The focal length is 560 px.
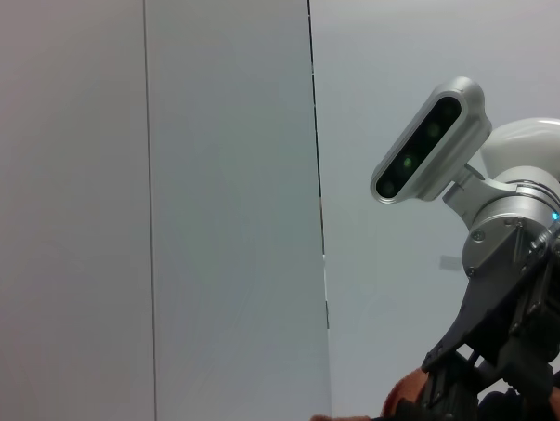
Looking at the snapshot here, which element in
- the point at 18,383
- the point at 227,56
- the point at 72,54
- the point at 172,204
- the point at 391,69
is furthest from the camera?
the point at 391,69

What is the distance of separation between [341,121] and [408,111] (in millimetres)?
110

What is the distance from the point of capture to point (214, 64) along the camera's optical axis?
697 millimetres

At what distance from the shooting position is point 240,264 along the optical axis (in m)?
0.70

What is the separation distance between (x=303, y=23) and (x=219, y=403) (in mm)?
603

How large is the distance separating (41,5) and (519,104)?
0.62 m

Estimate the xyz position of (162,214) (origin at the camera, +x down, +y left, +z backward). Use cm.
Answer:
(0.4, 12.2, -58.9)

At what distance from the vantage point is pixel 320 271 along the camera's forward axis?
0.90 metres

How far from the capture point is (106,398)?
501 mm

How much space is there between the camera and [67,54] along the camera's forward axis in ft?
1.65

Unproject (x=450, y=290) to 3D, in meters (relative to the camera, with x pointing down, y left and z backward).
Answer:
(0.117, -0.250, -0.836)

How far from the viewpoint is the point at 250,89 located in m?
0.76

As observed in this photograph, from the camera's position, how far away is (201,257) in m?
0.64

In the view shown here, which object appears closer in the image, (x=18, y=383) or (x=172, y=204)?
(x=18, y=383)

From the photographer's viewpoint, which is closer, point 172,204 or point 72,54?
point 72,54

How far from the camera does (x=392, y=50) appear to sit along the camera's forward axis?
34.62 inches

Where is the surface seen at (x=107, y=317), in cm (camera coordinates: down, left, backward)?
(9.7, 15.6, -51.1)

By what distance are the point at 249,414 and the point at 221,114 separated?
368mm

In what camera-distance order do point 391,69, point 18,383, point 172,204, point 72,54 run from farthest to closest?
point 391,69 > point 172,204 > point 72,54 > point 18,383

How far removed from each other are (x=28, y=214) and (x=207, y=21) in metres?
0.35

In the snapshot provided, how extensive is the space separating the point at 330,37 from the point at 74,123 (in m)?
0.54

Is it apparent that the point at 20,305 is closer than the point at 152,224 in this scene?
Yes

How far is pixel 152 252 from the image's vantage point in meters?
0.57
